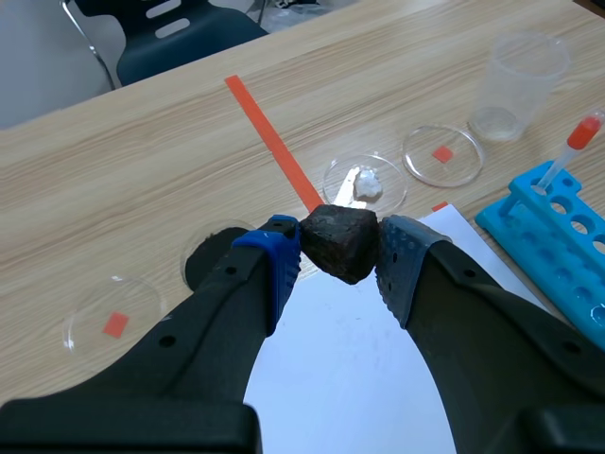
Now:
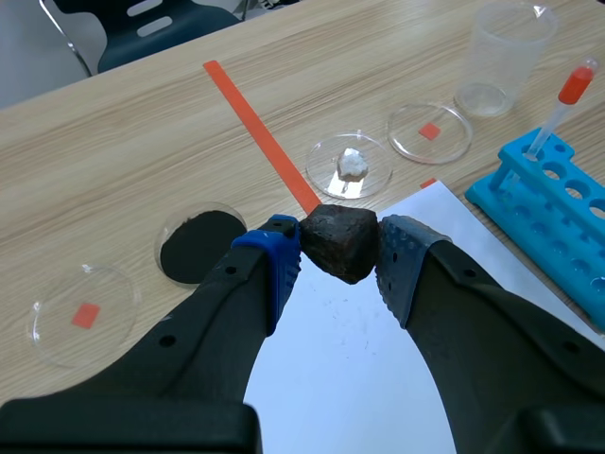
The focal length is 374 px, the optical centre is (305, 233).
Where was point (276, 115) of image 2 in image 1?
[295, 134]
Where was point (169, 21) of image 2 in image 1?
[187, 23]
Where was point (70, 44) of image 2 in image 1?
[91, 47]
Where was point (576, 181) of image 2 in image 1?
[582, 215]
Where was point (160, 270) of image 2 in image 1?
[185, 283]
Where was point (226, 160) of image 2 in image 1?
[247, 177]
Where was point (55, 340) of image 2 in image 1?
[88, 348]
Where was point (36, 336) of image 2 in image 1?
[70, 343]
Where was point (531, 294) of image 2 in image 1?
hidden
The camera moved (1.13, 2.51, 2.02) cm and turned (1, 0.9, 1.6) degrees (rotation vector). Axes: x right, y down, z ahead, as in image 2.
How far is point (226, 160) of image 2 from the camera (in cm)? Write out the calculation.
Match in image 1: (247, 177)
Lens distortion: small
With the camera's turn undone = (247, 177) rotated by (-1, -0.9, -1.6) degrees = (240, 185)
Disparity in y = 185 - 160 = 25 px
Pixels from centre = 185 - 233 = -48 px
Depth = (focal length * move down - pixels from centre * move ahead) / disparity = (374 * 2.51 - (-48) * 2.02) / 25 = (938.74 - (-96.96)) / 25 = 1035.7 / 25 = 41.4 cm
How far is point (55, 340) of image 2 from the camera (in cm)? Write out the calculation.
Match in image 1: (88, 348)
Lens distortion: small
With the camera's turn undone = (88, 348) rotated by (-1, -0.9, -1.6) degrees = (82, 362)
Disparity in x = 82 - 55 = 27 px
Pixels from centre = 82 - 305 = -223 px
Depth = (focal length * move right - pixels from centre * move ahead) / disparity = (374 * 1.13 - (-223) * 2.02) / 27 = (422.62 - (-450.46)) / 27 = 873.08 / 27 = 32.3 cm
